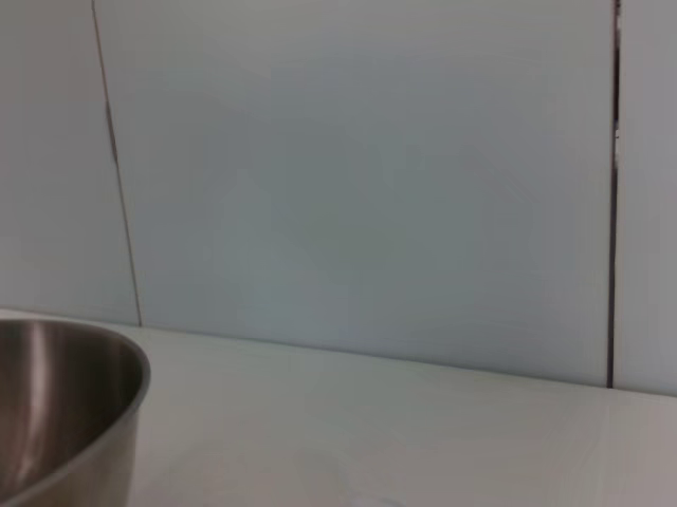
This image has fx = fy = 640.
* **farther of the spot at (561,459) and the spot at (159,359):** spot at (159,359)
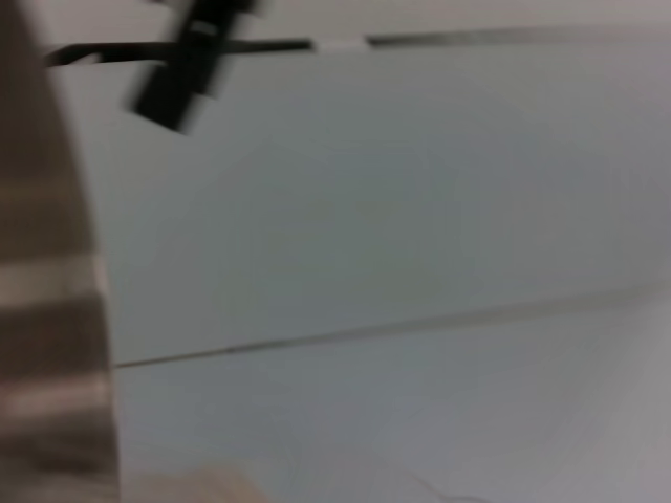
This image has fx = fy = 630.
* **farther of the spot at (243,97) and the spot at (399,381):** spot at (243,97)
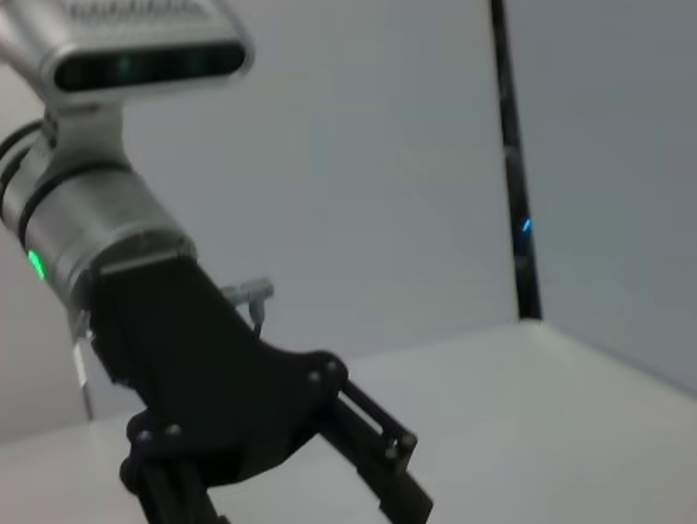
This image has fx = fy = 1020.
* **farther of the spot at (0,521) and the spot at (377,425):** spot at (0,521)
